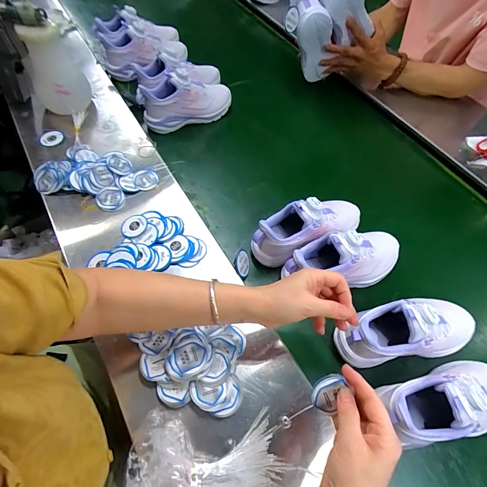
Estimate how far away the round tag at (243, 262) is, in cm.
53.6
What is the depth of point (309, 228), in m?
0.501
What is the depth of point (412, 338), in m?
0.407
